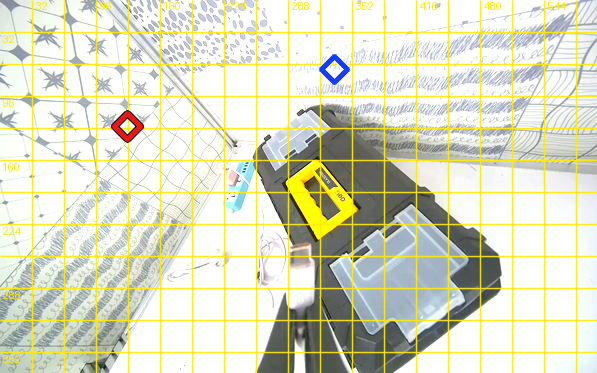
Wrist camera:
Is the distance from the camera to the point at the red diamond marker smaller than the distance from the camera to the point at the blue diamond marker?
no
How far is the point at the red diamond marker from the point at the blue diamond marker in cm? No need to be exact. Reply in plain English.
Around 56 centimetres.
